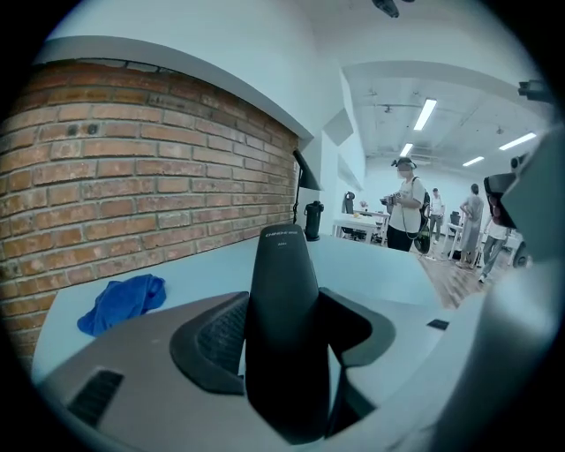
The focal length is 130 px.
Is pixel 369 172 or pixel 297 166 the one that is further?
pixel 369 172

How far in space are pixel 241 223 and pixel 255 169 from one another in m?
0.28

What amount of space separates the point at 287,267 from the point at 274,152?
78.0cm

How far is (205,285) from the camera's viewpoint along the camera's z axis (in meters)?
0.31

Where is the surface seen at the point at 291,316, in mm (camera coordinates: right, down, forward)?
(7, 68, 89)

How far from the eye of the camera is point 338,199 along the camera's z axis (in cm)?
232.4

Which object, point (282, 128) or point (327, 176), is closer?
point (282, 128)

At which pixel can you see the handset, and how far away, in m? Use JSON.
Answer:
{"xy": [285, 326], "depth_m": 0.084}

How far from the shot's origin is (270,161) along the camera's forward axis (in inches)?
28.30

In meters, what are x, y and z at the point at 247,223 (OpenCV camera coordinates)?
(-0.177, -0.010, 0.666)

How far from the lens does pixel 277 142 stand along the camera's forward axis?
733 mm

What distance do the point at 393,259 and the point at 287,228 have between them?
25.11 inches

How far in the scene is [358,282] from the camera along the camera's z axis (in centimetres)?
35.1

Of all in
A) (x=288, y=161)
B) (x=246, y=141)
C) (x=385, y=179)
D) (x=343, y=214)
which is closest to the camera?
(x=246, y=141)

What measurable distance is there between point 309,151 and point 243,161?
1.761ft

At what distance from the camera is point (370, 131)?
10.253 feet

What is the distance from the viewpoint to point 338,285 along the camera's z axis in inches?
13.57

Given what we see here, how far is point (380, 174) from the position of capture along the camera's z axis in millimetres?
4290
